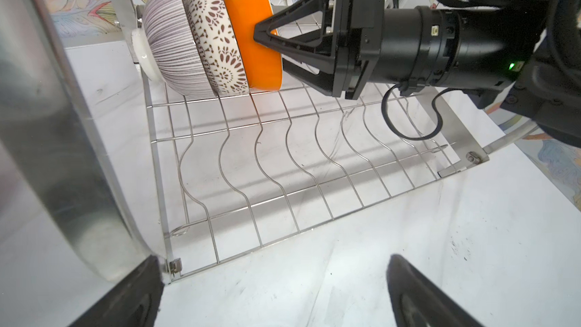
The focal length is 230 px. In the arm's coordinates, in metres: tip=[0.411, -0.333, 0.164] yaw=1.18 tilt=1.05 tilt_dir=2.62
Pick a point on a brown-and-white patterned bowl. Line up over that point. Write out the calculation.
Brown-and-white patterned bowl: at (213, 27)
Going straight down, the gripper lands at: (237, 285)
Error right in the image ≈ -0.048 m
Error up in the image ≈ 0.179 m
Image right, in the arm's axes = (cos(yaw), sin(yaw)) = (cos(1.18), sin(1.18)) = (0.381, 0.925)
Image up, in the arm's axes = (-sin(yaw), cos(yaw)) = (-0.925, 0.381)
Move = error right · image right + error up · image up = -0.048 · (0.381, 0.925) + 0.179 · (-0.925, 0.381) = (-0.184, 0.024) m
Target = tip + move = (0.411, -0.333) + (-0.184, 0.024) = (0.227, -0.309) m
Distance to move = √((-0.184)² + 0.024²) = 0.186 m
Lined up before moving (within 0.02 m)? 0.186 ≥ 0.02, so no
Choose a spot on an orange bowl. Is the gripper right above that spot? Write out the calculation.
Orange bowl: at (245, 0)
Going straight down, the gripper lands at: (237, 285)
Error right in the image ≈ -0.023 m, after correcting for the viewing angle (in raw pixels, the point is right of the landing spot)
Error up in the image ≈ 0.211 m
Image right, in the arm's axes = (cos(yaw), sin(yaw)) = (cos(1.18), sin(1.18)) = (0.381, 0.925)
Image up, in the arm's axes = (-sin(yaw), cos(yaw)) = (-0.925, 0.381)
Move = error right · image right + error up · image up = -0.023 · (0.381, 0.925) + 0.211 · (-0.925, 0.381) = (-0.204, 0.059) m
Target = tip + move = (0.411, -0.333) + (-0.204, 0.059) = (0.207, -0.274) m
Distance to move = √((-0.204)² + 0.059²) = 0.212 m
Lined up (within 0.02 m)? 0.212 ≥ 0.02, so no
